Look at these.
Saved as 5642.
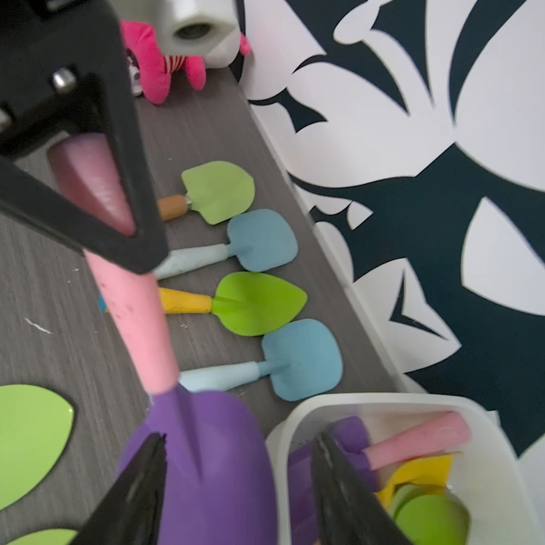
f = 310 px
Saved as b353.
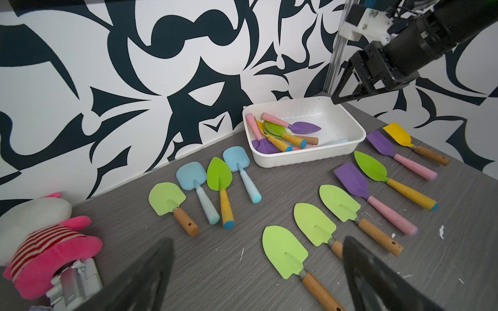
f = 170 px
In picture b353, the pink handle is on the right.
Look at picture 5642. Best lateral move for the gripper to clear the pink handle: left.
